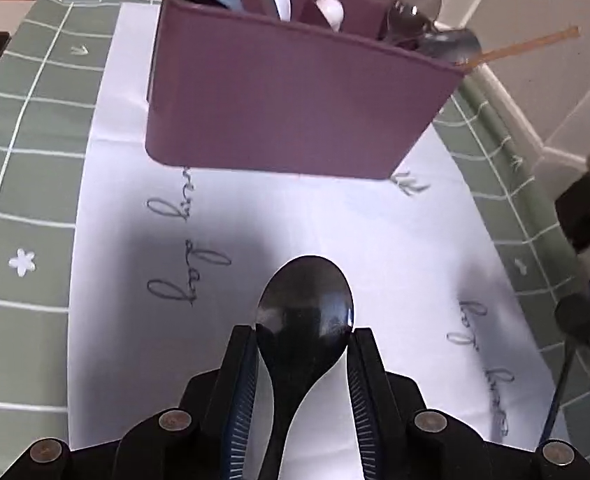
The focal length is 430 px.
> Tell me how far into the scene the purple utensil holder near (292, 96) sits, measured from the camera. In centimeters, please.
22.6 cm from the camera.
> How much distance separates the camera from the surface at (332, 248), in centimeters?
The depth is 25.9 cm.
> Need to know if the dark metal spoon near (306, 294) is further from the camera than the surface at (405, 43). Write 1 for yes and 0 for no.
0
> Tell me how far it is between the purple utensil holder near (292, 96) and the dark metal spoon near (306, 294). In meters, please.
Somewhere around 0.137 m.
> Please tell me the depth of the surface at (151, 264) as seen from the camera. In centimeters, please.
Looks like 21.2 cm.
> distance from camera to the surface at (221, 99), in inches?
It's roughly 8.5 in from the lens.
